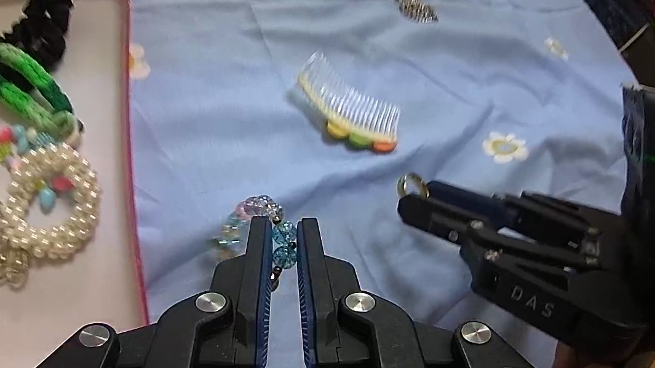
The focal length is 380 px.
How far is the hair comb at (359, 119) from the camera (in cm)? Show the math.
Physical span ≈ 8.5 cm
Opposite edges: (297, 75), (396, 145)
Apparent span = sqrt((396 - 297)^2 + (145 - 75)^2) = 121 px
Depth = focal length * physical span / apparent span = 380 * 8.5 / 121 = 26.7 cm
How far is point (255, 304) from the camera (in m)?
0.079
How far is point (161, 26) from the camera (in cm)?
27.6
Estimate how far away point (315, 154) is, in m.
0.250
